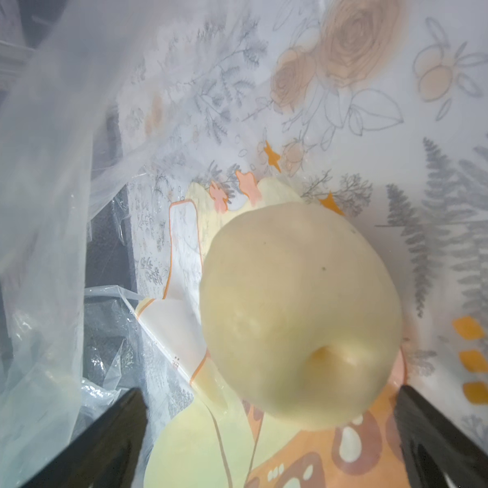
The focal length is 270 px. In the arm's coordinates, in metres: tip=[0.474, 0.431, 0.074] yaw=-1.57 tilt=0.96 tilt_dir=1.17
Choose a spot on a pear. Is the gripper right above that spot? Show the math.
Pear: pixel (299, 303)
Spot straight below the gripper: (268, 401)
Error right in the image ≈ 0.007 m
Error up in the image ≈ 0.034 m
Image right, in the arm's axes = (cos(yaw), sin(yaw)) = (cos(-1.57), sin(-1.57)) = (0.001, -1.000)
Image up, in the arm's axes = (-sin(yaw), cos(yaw)) = (1.000, 0.001)
Move = error right × image right + error up × image up = 0.007 × (0.001, -1.000) + 0.034 × (1.000, 0.001) = (0.034, -0.007) m
Goal = tip + move = (0.474, 0.431) + (0.034, -0.007) = (0.508, 0.424) m
Distance to move = √(0.034² + (-0.007)²) = 0.035 m
Lined up (within 0.02 m)? 0.035 ≥ 0.02, so no
